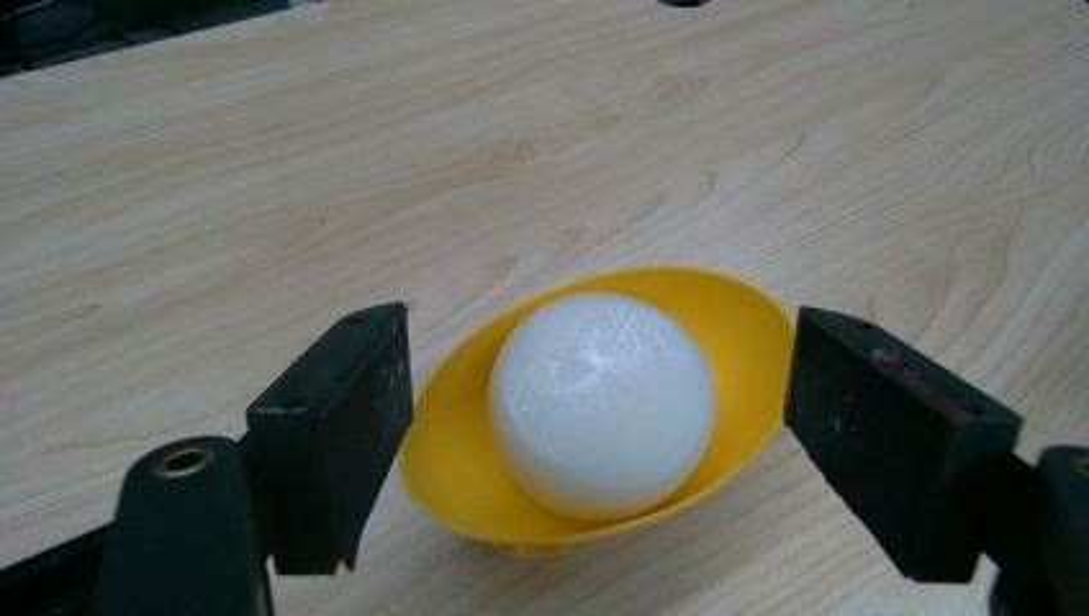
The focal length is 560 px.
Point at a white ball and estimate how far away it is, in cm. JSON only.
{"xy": [602, 388], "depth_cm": 15.2}
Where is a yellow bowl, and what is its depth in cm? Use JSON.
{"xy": [463, 488], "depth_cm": 16.4}
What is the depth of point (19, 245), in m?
0.248
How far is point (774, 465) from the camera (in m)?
0.209
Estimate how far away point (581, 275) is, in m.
0.251
